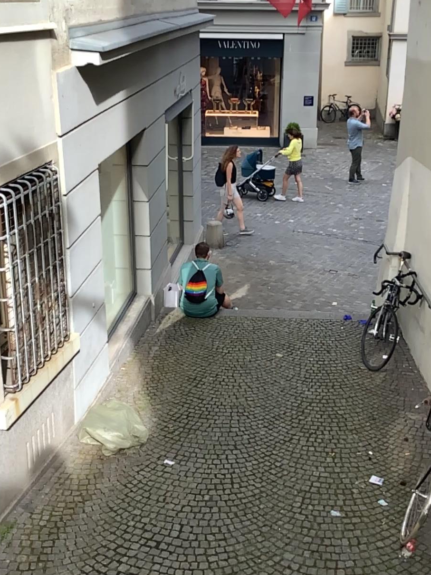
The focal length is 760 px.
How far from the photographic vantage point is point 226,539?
16.4ft

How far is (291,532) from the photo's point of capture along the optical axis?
506cm

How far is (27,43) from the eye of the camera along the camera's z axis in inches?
184

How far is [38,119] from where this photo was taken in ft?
16.2

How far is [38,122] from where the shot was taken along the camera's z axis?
16.2 feet

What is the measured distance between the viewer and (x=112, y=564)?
4.78 m

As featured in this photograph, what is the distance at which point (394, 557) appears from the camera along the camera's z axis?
4.83 m
